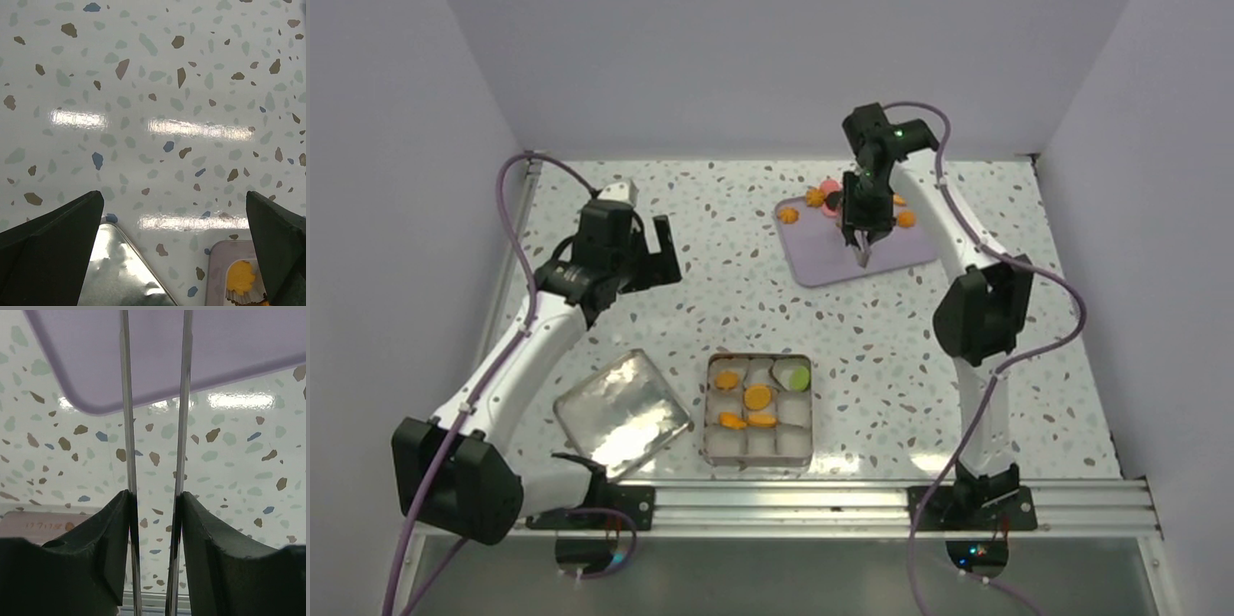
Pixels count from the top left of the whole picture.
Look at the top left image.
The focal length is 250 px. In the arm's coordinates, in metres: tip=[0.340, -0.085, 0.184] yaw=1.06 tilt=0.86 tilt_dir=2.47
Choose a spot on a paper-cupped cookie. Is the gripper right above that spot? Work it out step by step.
Paper-cupped cookie: pixel (243, 280)
Where the gripper would land: (153, 175)
Gap right in the image ≈ 0.114 m
Gap up in the image ≈ -0.134 m
Image right, in the arm's axes = (cos(yaw), sin(yaw)) = (cos(1.06), sin(1.06)) = (0.489, 0.872)
Image up, in the arm's axes = (-sin(yaw), cos(yaw)) = (-0.872, 0.489)
Move = gap right · image right + gap up · image up = 0.114 · (0.489, 0.872) + (-0.134) · (-0.872, 0.489) = (0.173, 0.034) m
Goal = tip + move = (0.340, -0.085) + (0.173, 0.034) = (0.513, -0.051) m
Length of the move = √(0.173² + 0.034²) = 0.176 m
Lined up (within 0.02 m)? 0.176 ≥ 0.02, so no
